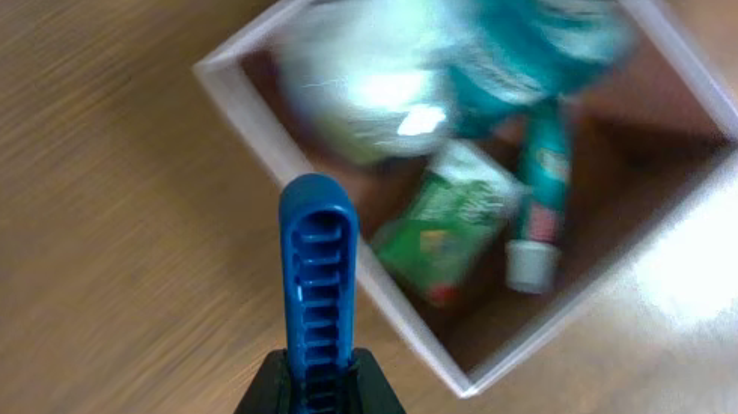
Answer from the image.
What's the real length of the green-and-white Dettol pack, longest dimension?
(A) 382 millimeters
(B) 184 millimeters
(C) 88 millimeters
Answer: (C)
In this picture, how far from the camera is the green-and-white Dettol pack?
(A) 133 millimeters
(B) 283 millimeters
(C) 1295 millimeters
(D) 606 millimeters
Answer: (B)
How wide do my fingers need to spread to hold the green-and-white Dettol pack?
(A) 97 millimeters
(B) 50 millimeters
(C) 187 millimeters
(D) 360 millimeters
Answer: (B)
